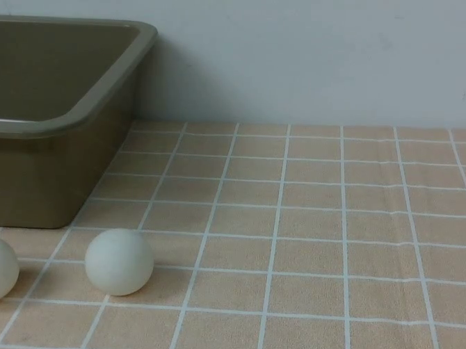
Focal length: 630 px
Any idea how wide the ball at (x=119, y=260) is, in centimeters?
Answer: 3.9 cm.
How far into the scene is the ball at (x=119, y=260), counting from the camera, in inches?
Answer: 14.3 in.
